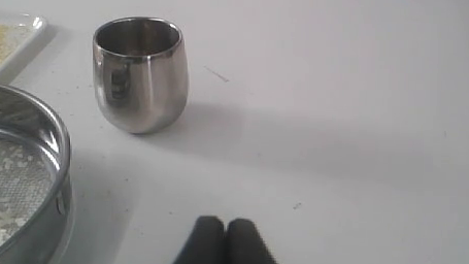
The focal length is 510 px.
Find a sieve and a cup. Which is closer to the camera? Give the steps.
Sieve: pixel (32, 233), depth ~ 28.8 cm
Cup: pixel (141, 76), depth ~ 38.3 cm
Compare the depths: 28.8 < 38.3
Closer to the camera: sieve
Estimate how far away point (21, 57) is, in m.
0.531
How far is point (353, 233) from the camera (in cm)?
35.0
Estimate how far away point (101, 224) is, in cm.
35.1
